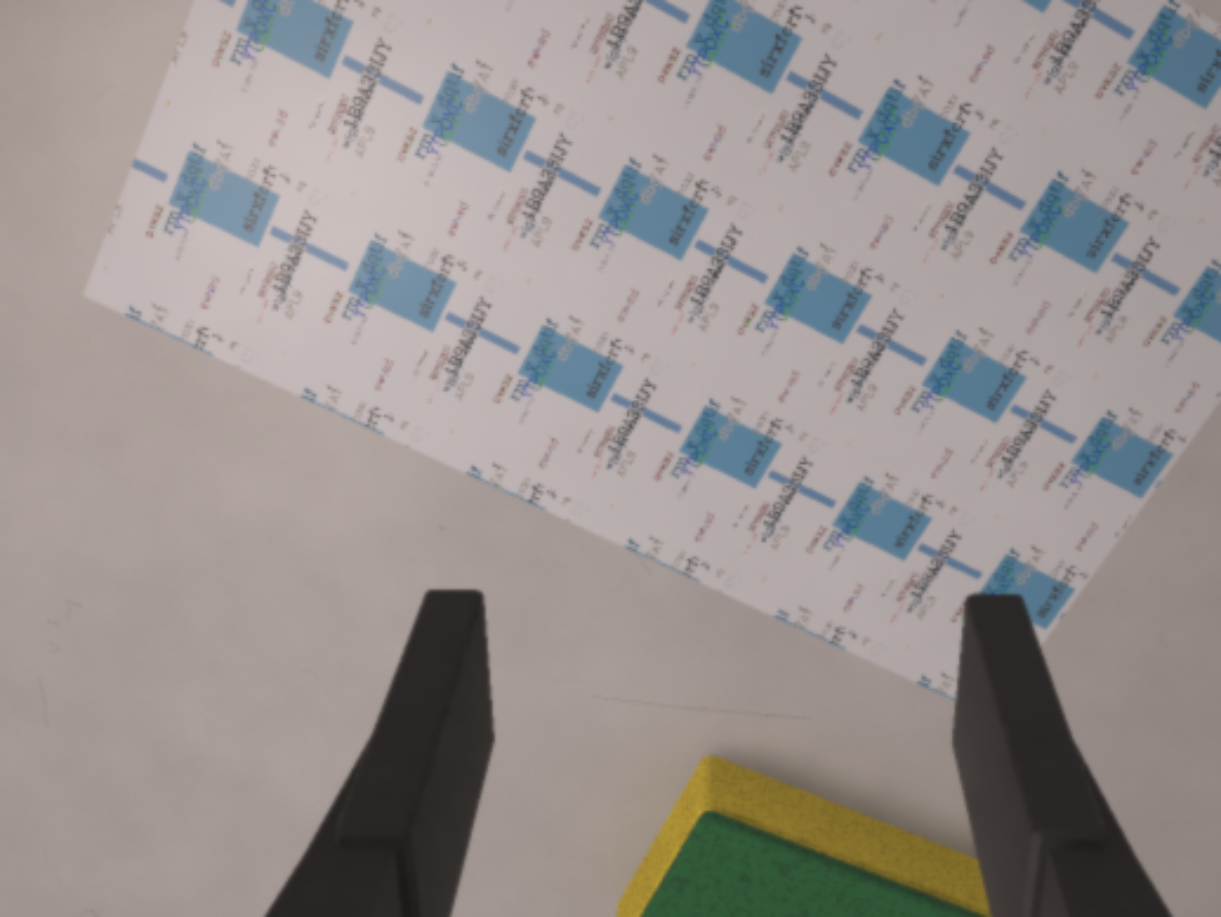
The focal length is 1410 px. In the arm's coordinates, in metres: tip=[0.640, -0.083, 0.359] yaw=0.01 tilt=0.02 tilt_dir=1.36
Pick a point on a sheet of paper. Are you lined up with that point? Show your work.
Sheet of paper: pixel (736, 213)
Where the gripper would land: (725, 102)
Gap right in the picture ≈ 0.003 m
Gap up in the picture ≈ -0.029 m
Picture right, in the arm's axes = (cos(yaw), sin(yaw)) = (cos(0.01), sin(0.01)) = (1.000, 0.010)
Picture up, in the arm's axes = (-sin(yaw), cos(yaw)) = (-0.010, 1.000)
Move = gap right · picture right + gap up · picture up = 0.003 · (1.000, 0.010) + (-0.029) · (-0.010, 1.000) = (0.003, -0.029) m
New position = tip + move = (0.640, -0.083) + (0.003, -0.029) = (0.643, -0.112) m
Length of the move = √(0.003² + (-0.029)²) = 0.029 m
Lined up (within 0.02 m)? 0.029 ≥ 0.02, so no
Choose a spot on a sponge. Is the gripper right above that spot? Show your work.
Sponge: pixel (797, 899)
Where the gripper would land: (725, 102)
Gap right in the picture ≈ 0.025 m
Gap up in the picture ≈ -0.236 m
Picture right, in the arm's axes = (cos(yaw), sin(yaw)) = (cos(0.01), sin(0.01)) = (1.000, 0.010)
Picture up, in the arm's axes = (-sin(yaw), cos(yaw)) = (-0.010, 1.000)
Move = gap right · picture right + gap up · picture up = 0.025 · (1.000, 0.010) + (-0.236) · (-0.010, 1.000) = (0.027, -0.236) m
New position = tip + move = (0.640, -0.083) + (0.027, -0.236) = (0.667, -0.319) m
Length of the move = √(0.027² + (-0.236)²) = 0.238 m
Lined up (within 0.02 m)? 0.238 ≥ 0.02, so no
